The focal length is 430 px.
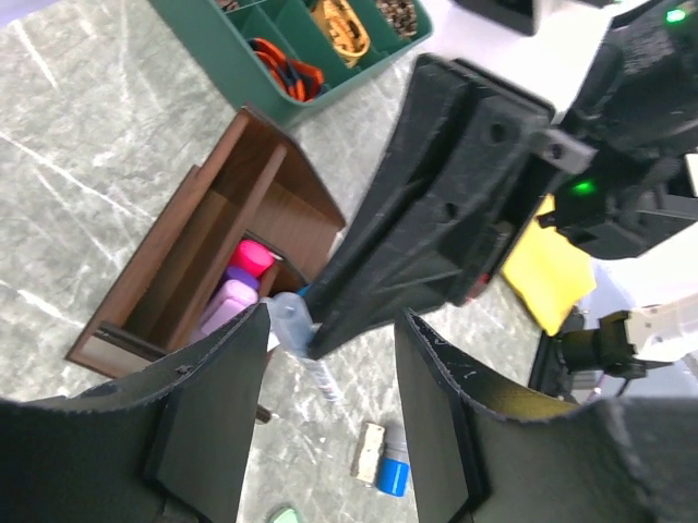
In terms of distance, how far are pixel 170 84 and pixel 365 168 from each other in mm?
242

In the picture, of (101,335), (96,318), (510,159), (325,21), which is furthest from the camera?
(325,21)

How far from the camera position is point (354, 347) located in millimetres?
466

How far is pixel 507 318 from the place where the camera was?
63.1 centimetres

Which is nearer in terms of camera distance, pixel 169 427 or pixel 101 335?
pixel 169 427

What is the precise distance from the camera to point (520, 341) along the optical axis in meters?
0.635

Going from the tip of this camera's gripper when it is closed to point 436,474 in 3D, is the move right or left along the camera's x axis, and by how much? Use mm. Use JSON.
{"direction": "right", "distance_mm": 23}

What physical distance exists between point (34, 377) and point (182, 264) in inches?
5.22

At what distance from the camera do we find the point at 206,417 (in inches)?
3.44

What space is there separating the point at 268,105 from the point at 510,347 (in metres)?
0.465

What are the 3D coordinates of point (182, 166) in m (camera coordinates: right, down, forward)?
(-0.159, -0.094, 0.409)

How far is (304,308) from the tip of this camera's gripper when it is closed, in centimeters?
1.7

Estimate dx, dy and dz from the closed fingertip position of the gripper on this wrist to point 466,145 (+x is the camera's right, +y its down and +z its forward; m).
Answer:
(0.050, -0.062, 0.008)

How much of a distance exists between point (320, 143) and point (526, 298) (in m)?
0.377

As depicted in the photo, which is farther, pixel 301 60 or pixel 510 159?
pixel 301 60

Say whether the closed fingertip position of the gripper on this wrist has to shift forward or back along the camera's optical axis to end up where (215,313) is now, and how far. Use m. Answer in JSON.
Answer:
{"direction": "forward", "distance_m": 0.128}

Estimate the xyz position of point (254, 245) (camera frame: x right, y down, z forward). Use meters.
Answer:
(-0.064, -0.013, 0.295)

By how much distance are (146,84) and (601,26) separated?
1.289 feet

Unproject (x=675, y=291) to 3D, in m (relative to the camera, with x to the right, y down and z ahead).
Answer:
(0.657, 0.054, 0.845)

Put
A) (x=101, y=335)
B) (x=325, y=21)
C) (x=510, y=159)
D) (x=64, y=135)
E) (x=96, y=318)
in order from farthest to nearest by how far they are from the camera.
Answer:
(x=325, y=21) → (x=64, y=135) → (x=96, y=318) → (x=101, y=335) → (x=510, y=159)

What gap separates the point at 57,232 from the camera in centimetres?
33.5

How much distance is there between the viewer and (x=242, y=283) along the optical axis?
28.1 cm

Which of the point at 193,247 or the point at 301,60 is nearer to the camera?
the point at 193,247

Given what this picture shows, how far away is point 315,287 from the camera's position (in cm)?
17.6

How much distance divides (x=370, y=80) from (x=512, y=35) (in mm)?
468

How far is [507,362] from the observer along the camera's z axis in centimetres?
60.7

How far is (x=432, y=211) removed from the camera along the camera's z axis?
0.165 metres
